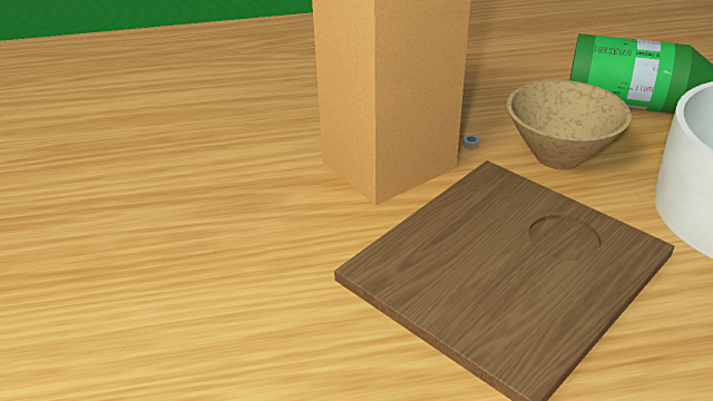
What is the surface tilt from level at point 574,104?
59°
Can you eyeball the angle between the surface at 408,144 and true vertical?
0°
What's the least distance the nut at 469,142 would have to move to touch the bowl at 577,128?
3.6 centimetres
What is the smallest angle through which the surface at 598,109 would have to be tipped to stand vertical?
30°
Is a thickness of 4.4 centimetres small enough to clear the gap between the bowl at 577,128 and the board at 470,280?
no
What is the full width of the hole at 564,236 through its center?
5.0 centimetres
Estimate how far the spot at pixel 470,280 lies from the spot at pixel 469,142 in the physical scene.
17.4 centimetres
